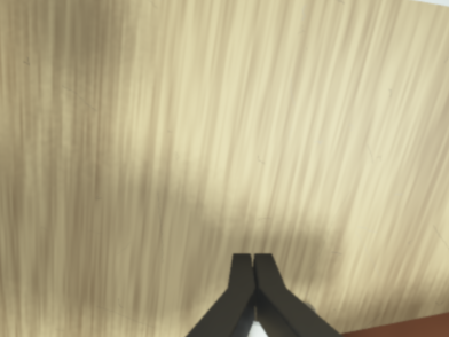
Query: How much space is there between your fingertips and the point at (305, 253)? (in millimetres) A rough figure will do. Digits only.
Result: 23
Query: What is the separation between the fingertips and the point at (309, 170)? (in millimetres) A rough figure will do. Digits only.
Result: 45
